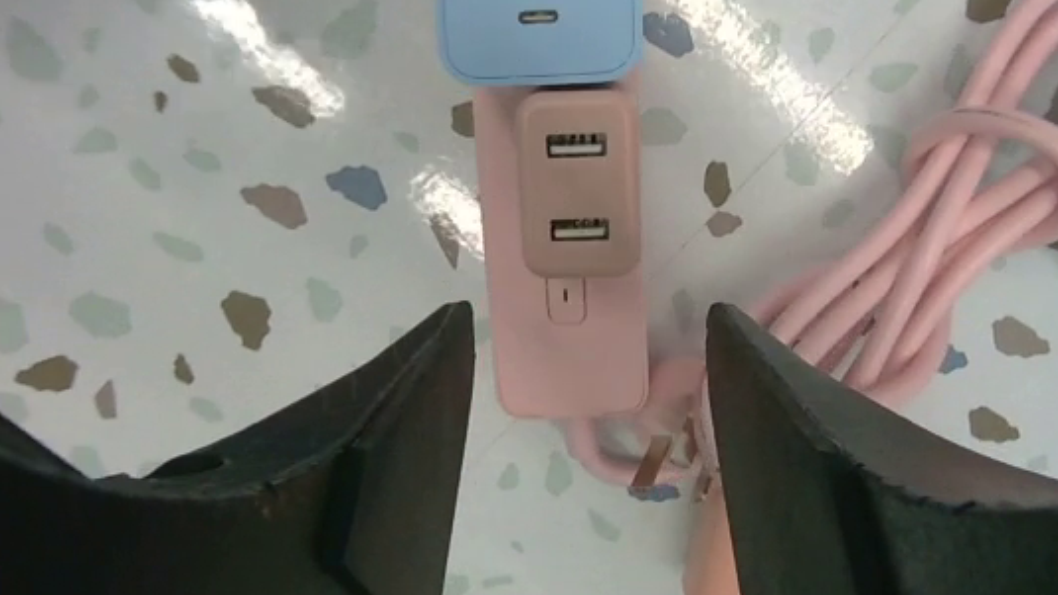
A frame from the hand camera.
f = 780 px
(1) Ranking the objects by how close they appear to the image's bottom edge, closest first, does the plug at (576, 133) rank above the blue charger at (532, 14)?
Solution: yes
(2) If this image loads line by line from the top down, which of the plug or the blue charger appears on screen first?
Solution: the blue charger
